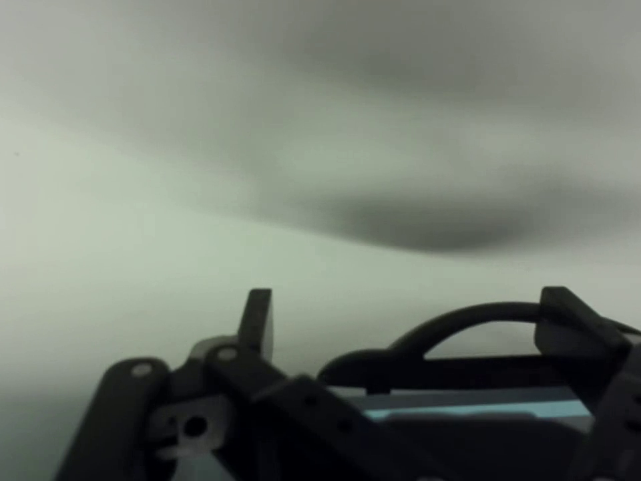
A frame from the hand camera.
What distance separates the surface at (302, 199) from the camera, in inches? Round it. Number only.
8
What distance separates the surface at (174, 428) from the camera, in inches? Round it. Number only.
4
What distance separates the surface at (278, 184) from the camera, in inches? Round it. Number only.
7
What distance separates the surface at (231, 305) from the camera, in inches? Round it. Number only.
8
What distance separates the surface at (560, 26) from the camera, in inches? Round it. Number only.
7
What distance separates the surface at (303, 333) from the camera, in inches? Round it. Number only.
9
